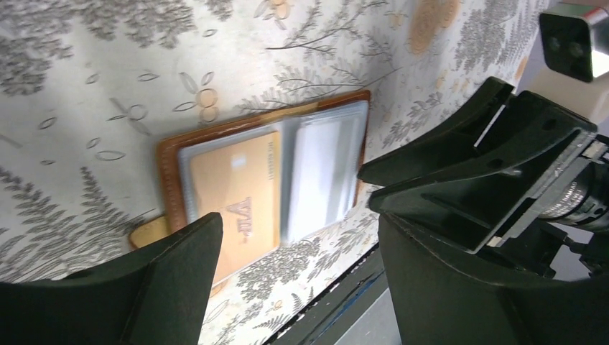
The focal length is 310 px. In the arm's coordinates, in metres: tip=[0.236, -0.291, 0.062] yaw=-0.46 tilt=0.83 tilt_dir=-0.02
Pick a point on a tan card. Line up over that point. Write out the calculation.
Tan card: pixel (235, 170)
Spot straight below the gripper: (251, 181)
Gap right in the picture ≈ -0.009 m
Gap up in the picture ≈ 0.011 m
Picture right, in the arm's axes = (cos(yaw), sin(yaw)) = (cos(-0.46), sin(-0.46)) = (0.896, -0.444)
Picture up, in the arm's axes = (-sin(yaw), cos(yaw)) = (0.444, 0.896)
Move = gap right × picture right + gap up × picture up = -0.009 × (0.896, -0.444) + 0.011 × (0.444, 0.896) = (-0.003, 0.014) m
New position = tip + move = (0.236, -0.291) + (-0.003, 0.014) = (0.233, -0.277) m
Length of the move = √((-0.003)² + 0.014²) = 0.014 m
Lined up before moving (within 0.02 m)? 0.014 < 0.02, so yes
